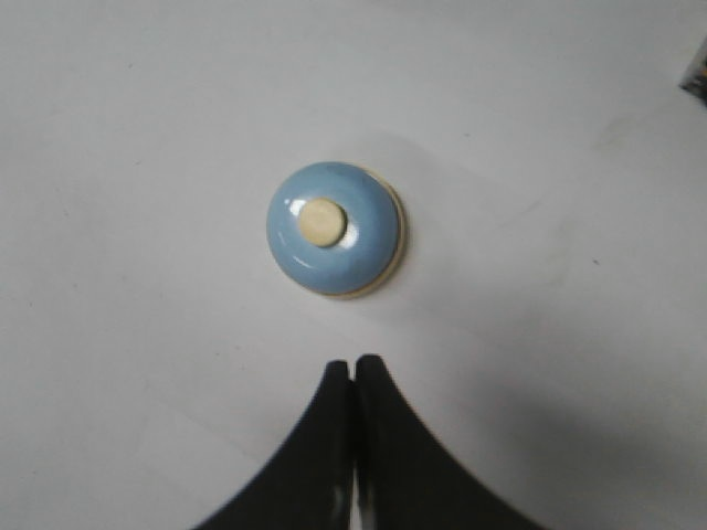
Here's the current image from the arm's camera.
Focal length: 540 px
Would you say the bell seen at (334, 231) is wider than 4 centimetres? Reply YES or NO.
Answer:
YES
